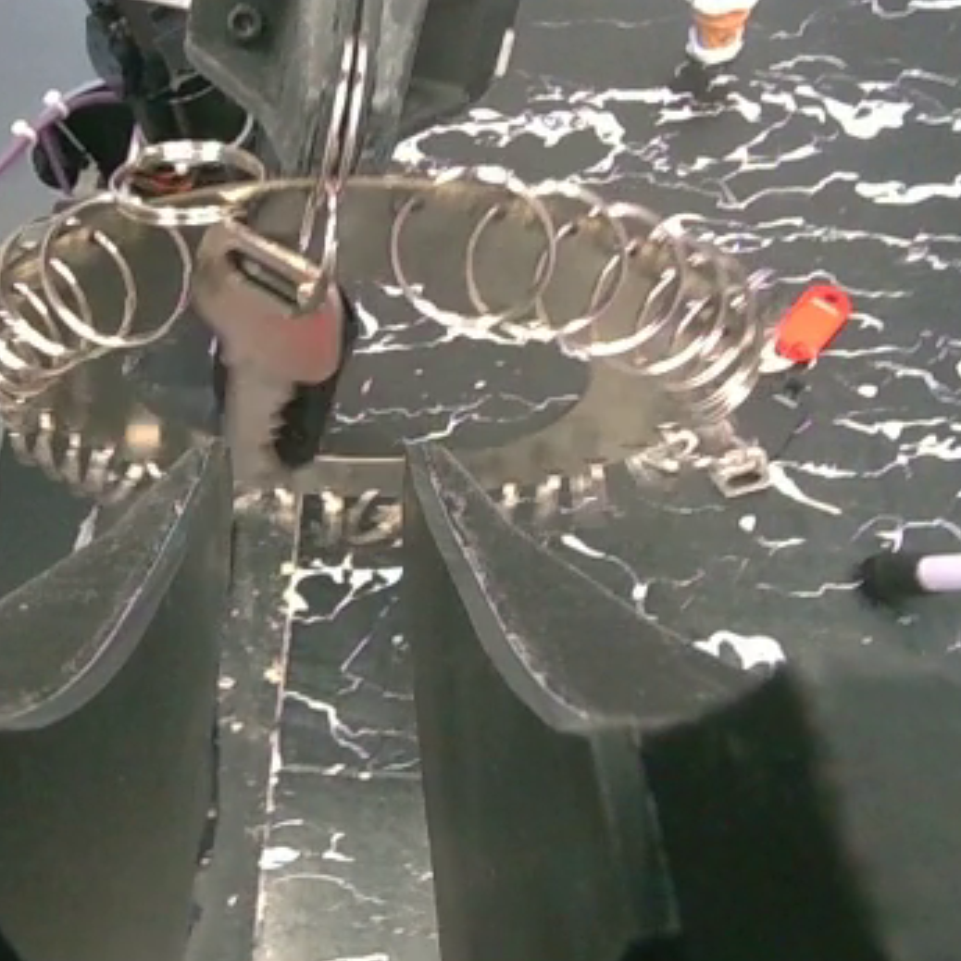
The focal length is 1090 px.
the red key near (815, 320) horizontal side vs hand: Right.
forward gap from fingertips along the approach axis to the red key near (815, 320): 10.0 in.
